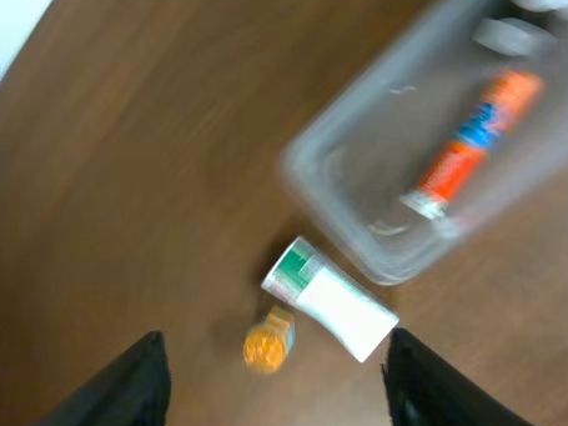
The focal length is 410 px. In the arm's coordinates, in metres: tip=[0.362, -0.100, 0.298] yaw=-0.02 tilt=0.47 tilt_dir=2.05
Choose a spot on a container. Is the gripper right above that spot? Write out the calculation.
Container: pixel (361, 155)
Going straight down, the gripper lands at: (355, 228)
Gap right in the image ≈ 0.005 m
Gap up in the image ≈ 0.071 m
Image right, in the arm's axes = (cos(yaw), sin(yaw)) = (cos(-0.02), sin(-0.02)) = (1.000, -0.020)
Image up, in the arm's axes = (-sin(yaw), cos(yaw)) = (0.020, 1.000)
Move = gap right * image right + gap up * image up = 0.005 * (1.000, -0.020) + 0.071 * (0.020, 1.000) = (0.006, 0.071) m
New position = tip + move = (0.362, -0.100) + (0.006, 0.071) = (0.368, -0.029) m
Length of the move = sqrt(0.006^2 + 0.071^2) = 0.071 m
Lined up (within 0.02 m)? 0.071 >= 0.02, so no
